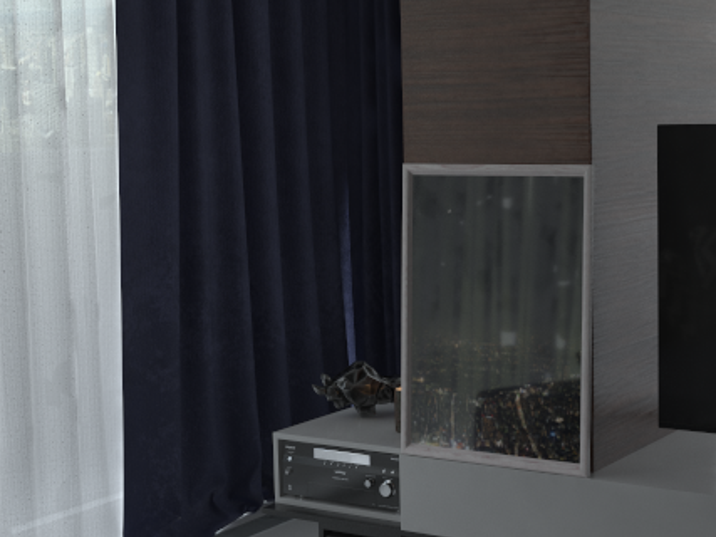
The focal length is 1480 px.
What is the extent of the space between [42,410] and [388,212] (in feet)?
5.10

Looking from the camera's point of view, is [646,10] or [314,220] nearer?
[646,10]

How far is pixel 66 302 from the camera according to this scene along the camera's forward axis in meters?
4.26

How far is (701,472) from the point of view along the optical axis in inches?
131

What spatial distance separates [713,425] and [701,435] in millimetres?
366

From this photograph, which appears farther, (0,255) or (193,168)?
(193,168)

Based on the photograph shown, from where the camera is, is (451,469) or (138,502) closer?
(451,469)

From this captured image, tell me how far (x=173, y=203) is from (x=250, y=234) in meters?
0.45

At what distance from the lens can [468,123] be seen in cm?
344

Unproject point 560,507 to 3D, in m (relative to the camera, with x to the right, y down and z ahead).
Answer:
(0.46, 0.54, 3.35)

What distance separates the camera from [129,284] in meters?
4.50

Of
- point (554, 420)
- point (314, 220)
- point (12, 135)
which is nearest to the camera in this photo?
point (554, 420)

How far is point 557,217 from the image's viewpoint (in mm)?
3325

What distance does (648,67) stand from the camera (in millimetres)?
3509

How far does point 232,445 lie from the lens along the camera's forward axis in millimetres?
4952

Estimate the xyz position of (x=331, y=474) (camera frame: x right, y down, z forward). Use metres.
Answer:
(-0.07, 0.52, 3.79)

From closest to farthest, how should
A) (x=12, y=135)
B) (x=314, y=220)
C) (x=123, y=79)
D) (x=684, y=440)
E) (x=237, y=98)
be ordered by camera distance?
(x=684, y=440), (x=12, y=135), (x=123, y=79), (x=237, y=98), (x=314, y=220)

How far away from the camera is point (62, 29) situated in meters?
4.30

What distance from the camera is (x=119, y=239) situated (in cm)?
446

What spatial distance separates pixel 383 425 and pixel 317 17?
5.96 ft

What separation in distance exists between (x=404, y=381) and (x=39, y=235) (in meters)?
1.27

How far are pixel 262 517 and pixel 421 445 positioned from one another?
148 cm

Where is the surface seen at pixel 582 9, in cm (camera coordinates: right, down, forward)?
(50, -57, 325)
